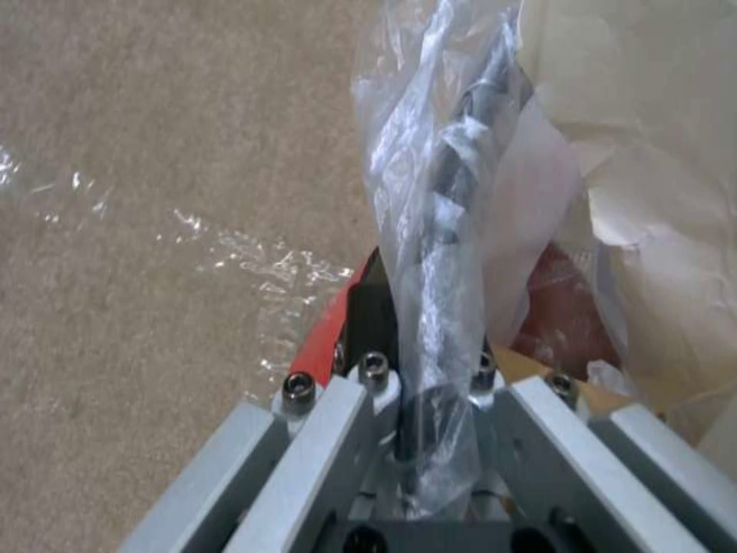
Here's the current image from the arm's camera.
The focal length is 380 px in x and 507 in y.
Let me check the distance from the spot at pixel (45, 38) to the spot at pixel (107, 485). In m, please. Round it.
0.35 m

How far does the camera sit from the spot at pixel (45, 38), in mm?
391 mm

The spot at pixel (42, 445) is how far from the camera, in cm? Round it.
30 cm

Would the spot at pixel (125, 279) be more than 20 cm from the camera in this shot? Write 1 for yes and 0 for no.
1

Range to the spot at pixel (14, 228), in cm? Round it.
34 cm

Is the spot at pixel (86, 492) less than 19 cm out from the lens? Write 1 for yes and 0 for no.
0

